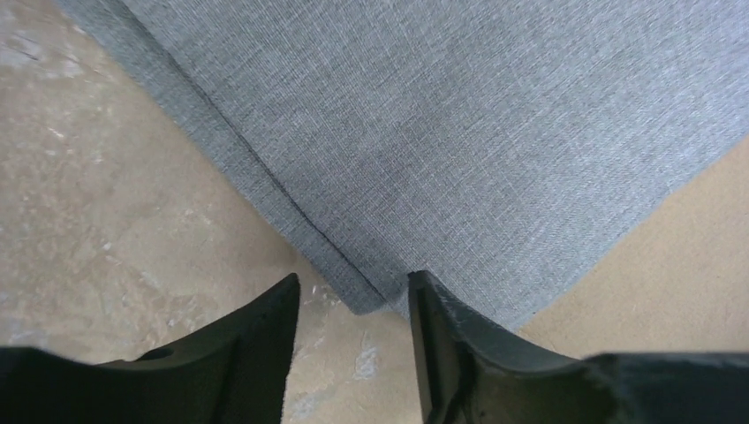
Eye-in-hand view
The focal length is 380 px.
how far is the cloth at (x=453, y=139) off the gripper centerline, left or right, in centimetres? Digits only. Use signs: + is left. -3.8
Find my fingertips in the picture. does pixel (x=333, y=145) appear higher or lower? higher
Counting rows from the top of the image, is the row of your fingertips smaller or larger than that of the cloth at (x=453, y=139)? larger
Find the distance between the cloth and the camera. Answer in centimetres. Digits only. 15.8
